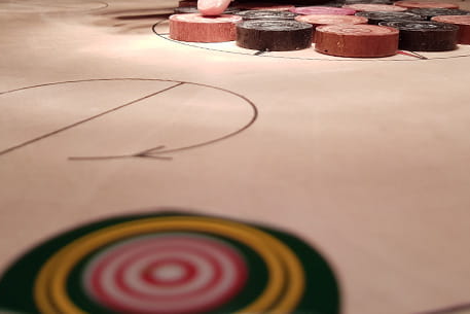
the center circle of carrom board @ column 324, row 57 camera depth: 38.7 centimeters
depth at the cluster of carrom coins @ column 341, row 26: 40.6 centimeters
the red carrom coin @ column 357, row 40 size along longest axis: 3.4 centimeters
